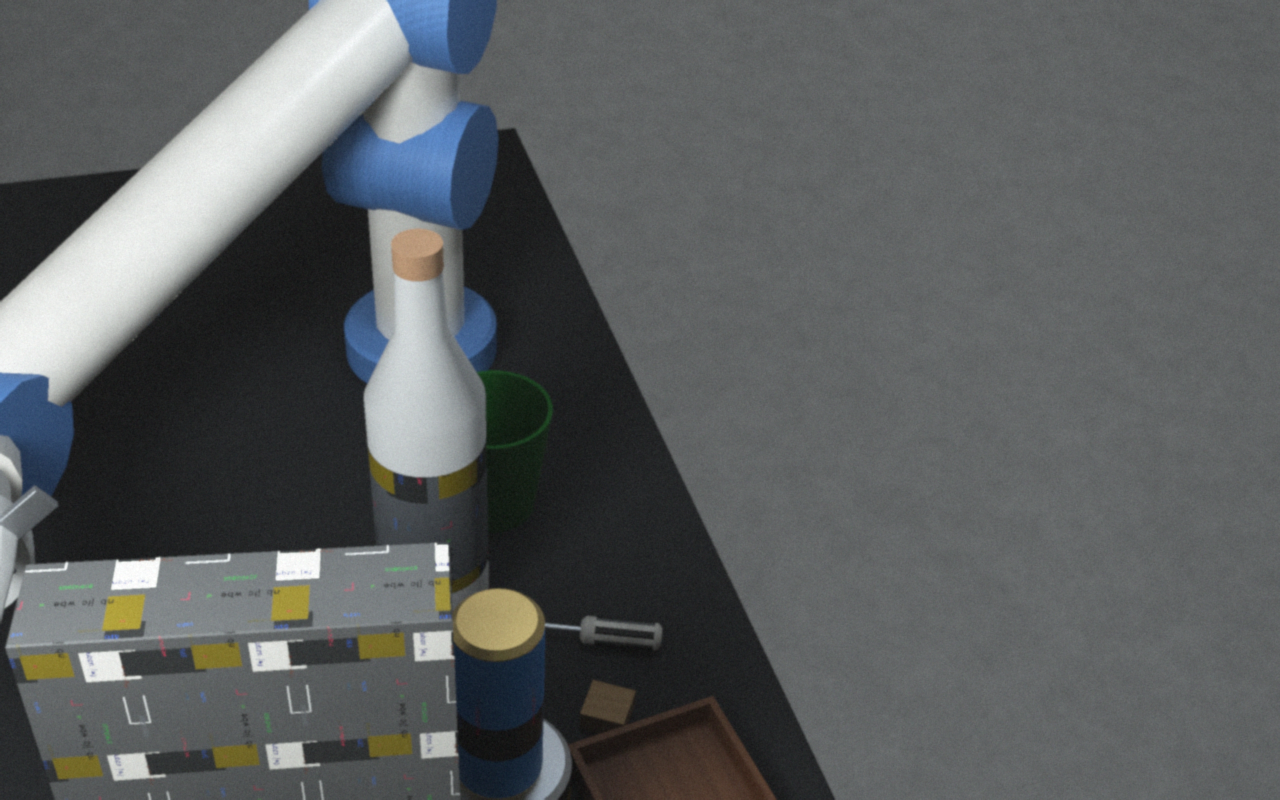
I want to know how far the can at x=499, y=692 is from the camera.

About 84.0 cm.

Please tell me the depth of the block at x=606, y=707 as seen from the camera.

About 99.0 cm.

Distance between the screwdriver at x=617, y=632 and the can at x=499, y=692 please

About 20.6 cm.

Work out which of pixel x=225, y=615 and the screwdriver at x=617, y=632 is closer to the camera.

Pixel x=225, y=615.

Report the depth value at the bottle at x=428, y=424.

About 92.8 cm.

